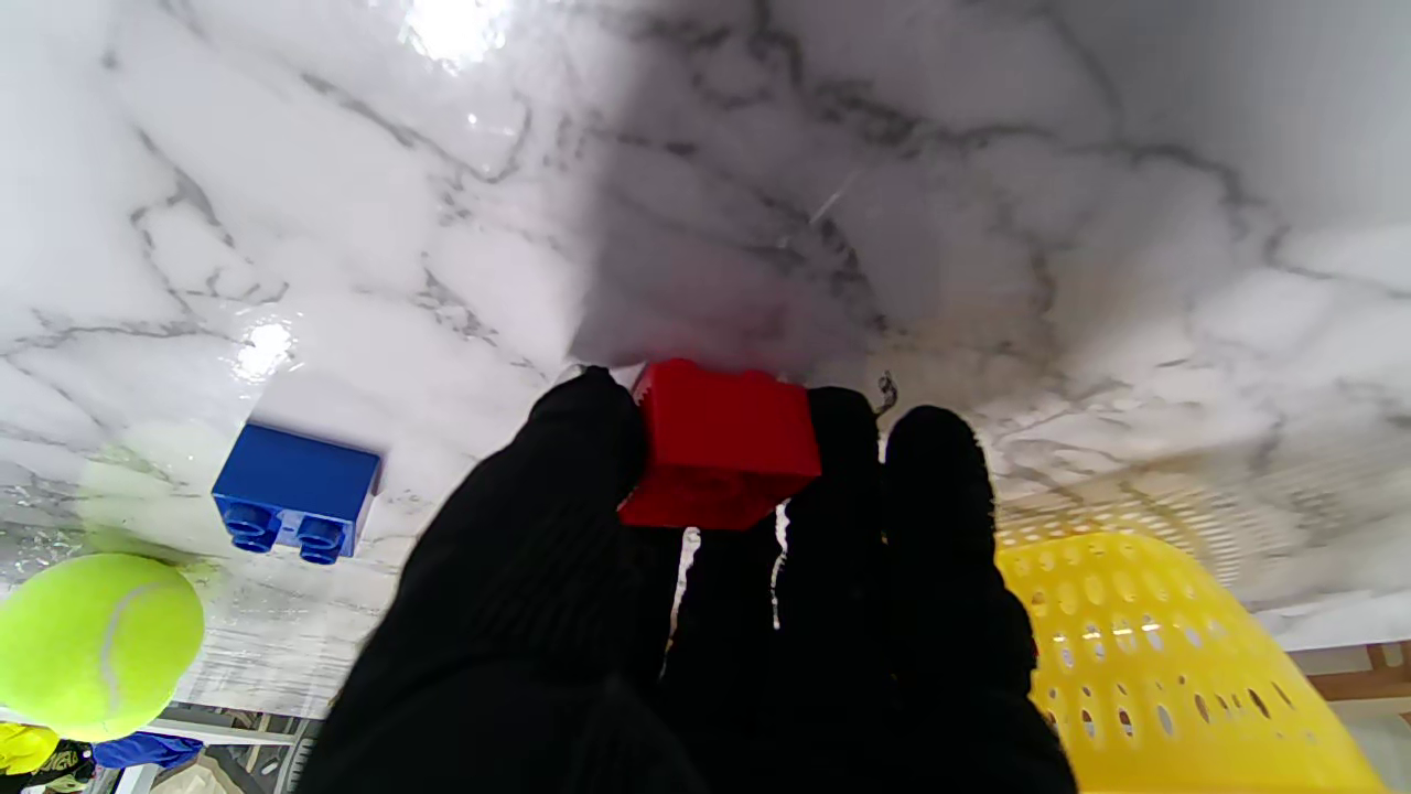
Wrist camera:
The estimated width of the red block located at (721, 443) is 1.3 inches.
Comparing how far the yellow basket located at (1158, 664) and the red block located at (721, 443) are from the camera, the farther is the yellow basket.
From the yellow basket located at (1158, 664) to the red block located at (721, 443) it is 4.6 inches.
